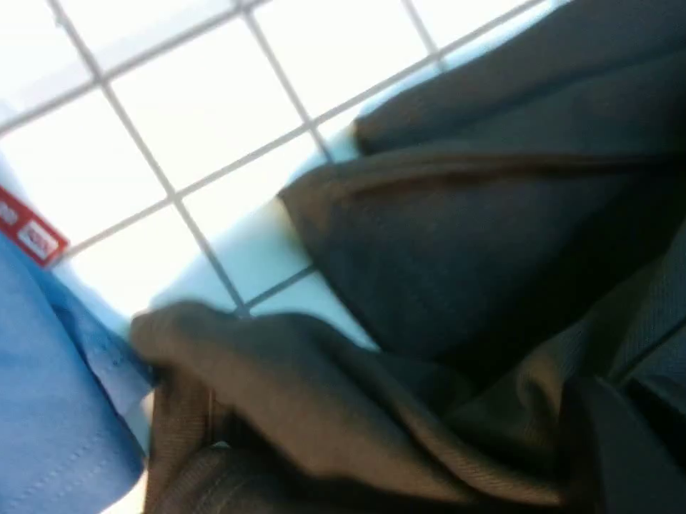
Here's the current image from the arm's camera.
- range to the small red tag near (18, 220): 185 mm.
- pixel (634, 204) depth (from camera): 206 mm.
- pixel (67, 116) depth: 188 mm.
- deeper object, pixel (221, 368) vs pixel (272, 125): Pixel (272, 125).
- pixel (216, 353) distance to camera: 170 mm.
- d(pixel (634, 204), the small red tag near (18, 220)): 186 mm.
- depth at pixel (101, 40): 189 mm.
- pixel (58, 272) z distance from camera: 186 mm.
